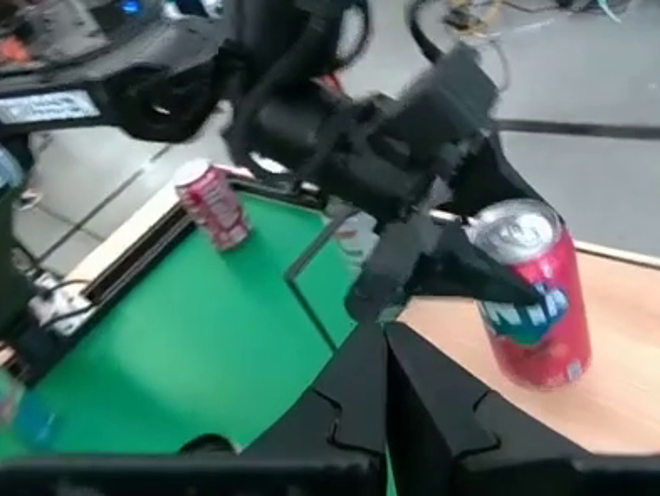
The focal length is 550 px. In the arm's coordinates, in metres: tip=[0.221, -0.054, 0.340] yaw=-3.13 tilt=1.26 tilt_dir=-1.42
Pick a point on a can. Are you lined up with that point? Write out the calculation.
Can: pixel (548, 340)
Going straight down, the gripper lands: below the image
Gap right in the image ≈ 0.045 m
Gap up in the image ≈ 0.156 m
Image right, in the arm's axes = (cos(yaw), sin(yaw)) = (cos(-3.13), sin(-3.13)) = (-1.000, -0.012)
Image up, in the arm's axes = (-sin(yaw), cos(yaw)) = (0.012, -1.000)
Move = gap right * image right + gap up * image up = 0.045 * (-1.000, -0.012) + 0.156 * (0.012, -1.000) = (-0.043, -0.157) m
Target = tip + move = (0.221, -0.054) + (-0.043, -0.157) = (0.178, -0.211) m
Length of the move = sqrt((-0.043)^2 + (-0.157)^2) = 0.163 m
Lined up (within 0.02 m)? 0.163 >= 0.02, so no
